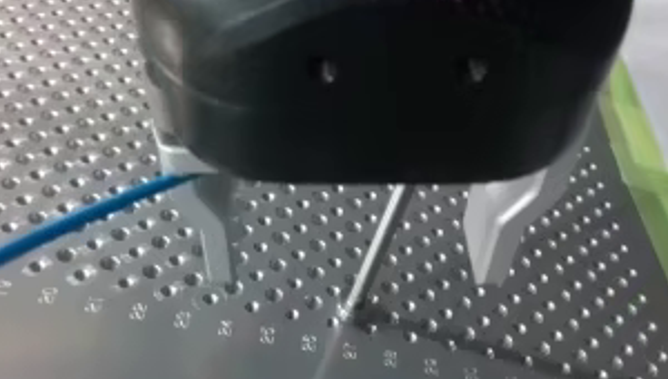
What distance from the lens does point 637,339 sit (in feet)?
1.218

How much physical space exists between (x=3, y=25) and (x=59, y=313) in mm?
237

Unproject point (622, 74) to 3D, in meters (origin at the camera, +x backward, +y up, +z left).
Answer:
(-0.609, 0.099, -0.249)

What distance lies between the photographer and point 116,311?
0.977ft

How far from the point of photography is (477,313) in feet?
1.156

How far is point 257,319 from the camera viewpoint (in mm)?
314

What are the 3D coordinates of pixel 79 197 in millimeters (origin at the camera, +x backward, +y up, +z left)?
(-343, -4, 131)

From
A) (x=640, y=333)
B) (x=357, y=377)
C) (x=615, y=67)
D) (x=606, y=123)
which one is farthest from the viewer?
(x=615, y=67)

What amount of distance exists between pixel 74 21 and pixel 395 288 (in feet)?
0.941

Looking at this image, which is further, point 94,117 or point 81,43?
point 81,43

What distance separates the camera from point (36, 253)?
1.020ft

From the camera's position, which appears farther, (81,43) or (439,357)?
(81,43)

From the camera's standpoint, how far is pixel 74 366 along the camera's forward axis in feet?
0.894

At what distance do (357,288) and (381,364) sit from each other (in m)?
0.037

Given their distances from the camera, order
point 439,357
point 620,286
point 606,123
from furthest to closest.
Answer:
point 606,123
point 620,286
point 439,357

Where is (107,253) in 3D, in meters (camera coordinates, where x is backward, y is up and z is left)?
(-0.321, -0.031, 0.109)

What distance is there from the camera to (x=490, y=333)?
13.55 inches

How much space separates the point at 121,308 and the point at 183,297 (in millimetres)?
29

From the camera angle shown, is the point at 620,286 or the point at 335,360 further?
the point at 620,286

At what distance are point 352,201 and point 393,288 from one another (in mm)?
65

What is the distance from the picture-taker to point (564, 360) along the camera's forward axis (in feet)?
1.126

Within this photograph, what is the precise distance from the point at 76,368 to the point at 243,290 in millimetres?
85

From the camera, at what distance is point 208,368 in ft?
0.943
